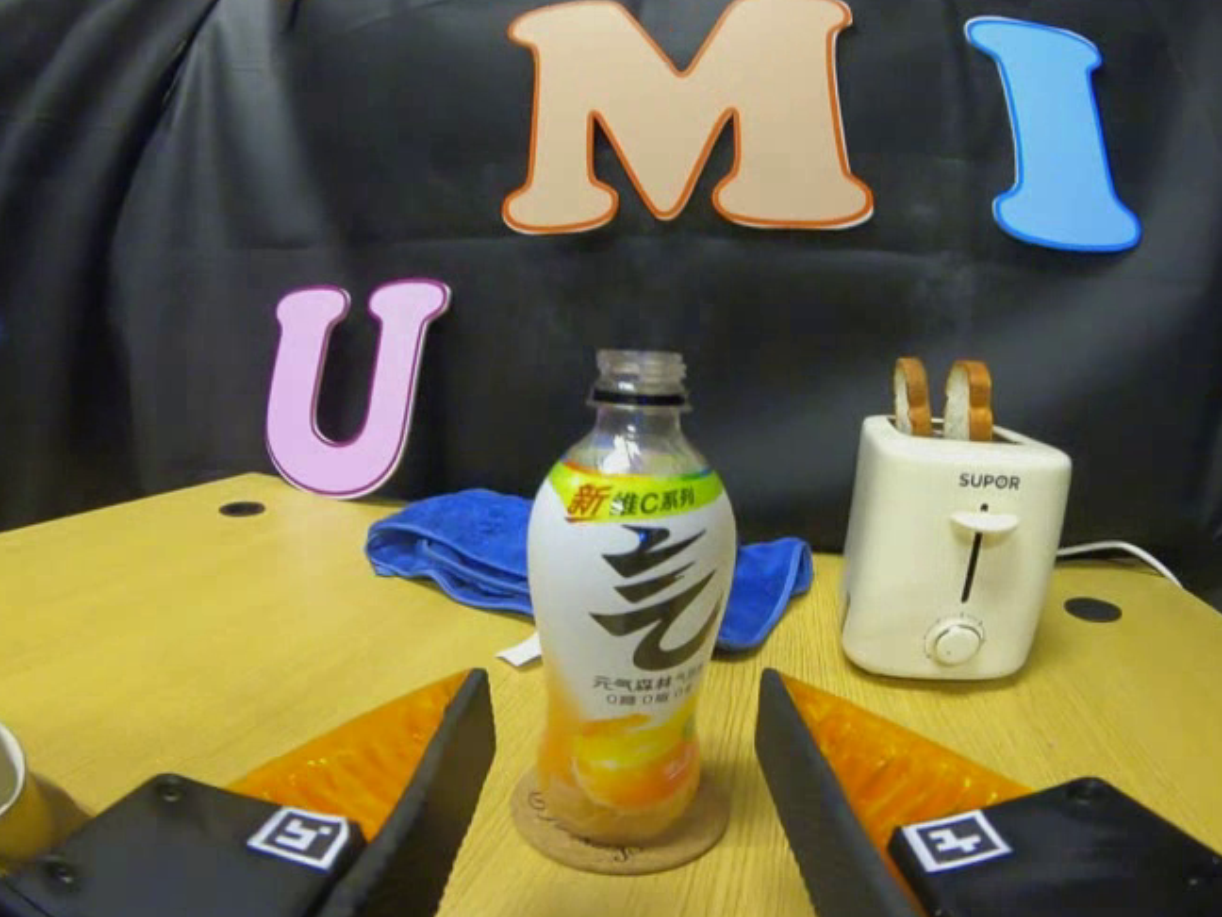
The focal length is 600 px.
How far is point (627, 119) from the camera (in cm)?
56.2
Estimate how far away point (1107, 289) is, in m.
0.441
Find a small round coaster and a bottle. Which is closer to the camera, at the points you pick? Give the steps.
Small round coaster: at (617, 859), depth: about 18.5 cm
Bottle: at (634, 538), depth: about 14.9 cm
Depths: 14.9 < 18.5
Answer: bottle
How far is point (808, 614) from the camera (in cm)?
44.9
